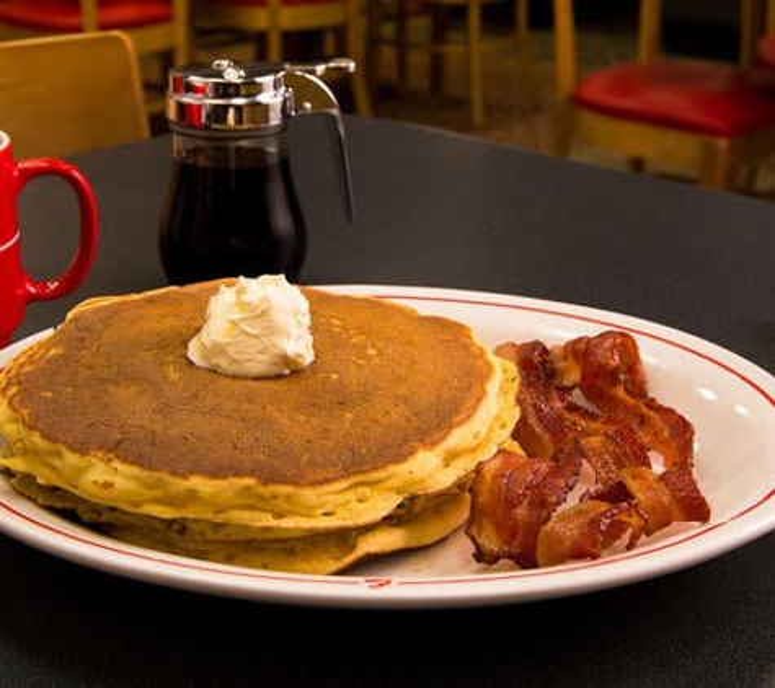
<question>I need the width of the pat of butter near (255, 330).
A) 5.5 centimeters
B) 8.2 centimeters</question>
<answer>A</answer>
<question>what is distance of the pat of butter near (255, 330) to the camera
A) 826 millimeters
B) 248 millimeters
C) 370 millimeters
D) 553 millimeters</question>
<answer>A</answer>
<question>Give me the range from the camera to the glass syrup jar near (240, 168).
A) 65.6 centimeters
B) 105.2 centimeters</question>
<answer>B</answer>
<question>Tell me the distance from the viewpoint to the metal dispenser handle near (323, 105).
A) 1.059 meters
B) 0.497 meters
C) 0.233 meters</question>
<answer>A</answer>
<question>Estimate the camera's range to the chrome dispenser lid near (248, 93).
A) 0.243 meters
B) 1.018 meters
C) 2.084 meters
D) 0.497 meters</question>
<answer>B</answer>
